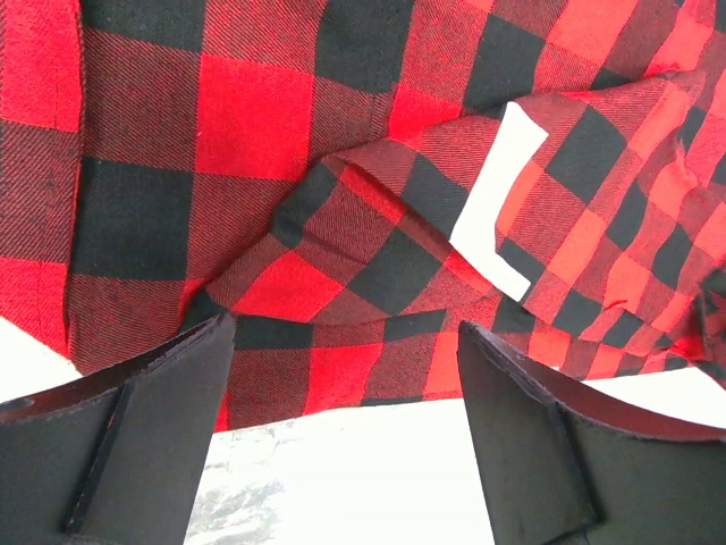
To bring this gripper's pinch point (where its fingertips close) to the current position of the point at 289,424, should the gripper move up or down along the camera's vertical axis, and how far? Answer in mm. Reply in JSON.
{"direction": "down", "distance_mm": 61}

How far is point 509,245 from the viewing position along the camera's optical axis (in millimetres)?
216

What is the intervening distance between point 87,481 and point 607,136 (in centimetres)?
25.2

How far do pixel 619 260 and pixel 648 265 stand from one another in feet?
0.115

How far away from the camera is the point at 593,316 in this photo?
284 mm

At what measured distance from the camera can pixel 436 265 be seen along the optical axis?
21.4 centimetres

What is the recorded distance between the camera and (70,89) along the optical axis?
0.123 m

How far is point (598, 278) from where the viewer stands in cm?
27.4

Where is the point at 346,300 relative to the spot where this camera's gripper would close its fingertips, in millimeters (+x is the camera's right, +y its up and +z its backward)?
(-1, 6, -54)

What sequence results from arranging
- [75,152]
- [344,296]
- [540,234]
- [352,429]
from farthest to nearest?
[352,429] → [540,234] → [344,296] → [75,152]

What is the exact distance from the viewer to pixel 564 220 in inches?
9.06

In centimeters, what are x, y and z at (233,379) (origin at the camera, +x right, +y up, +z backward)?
(-5.7, -4.6, -19.6)

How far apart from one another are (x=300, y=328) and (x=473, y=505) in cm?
24.7

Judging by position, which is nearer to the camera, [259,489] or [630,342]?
[259,489]

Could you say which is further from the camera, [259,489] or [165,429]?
[259,489]

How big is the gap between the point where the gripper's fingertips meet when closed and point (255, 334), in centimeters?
6.1

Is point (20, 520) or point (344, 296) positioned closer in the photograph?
point (20, 520)

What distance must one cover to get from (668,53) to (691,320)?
0.227 metres

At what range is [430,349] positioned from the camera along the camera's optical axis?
0.246m

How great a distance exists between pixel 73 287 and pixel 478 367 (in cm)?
13.0

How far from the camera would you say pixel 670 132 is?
25.8cm

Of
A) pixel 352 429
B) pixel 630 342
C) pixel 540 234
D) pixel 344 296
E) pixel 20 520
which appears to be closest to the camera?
pixel 20 520

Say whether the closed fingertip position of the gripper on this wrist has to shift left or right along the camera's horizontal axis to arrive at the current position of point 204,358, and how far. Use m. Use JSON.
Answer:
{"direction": "left", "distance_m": 0.038}

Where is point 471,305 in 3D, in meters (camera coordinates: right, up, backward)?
(0.061, -0.017, -0.245)

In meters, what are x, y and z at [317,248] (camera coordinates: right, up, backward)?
(-0.018, 0.011, -0.179)

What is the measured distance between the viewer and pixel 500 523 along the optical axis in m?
0.102

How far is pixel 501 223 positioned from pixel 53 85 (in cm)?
17.8
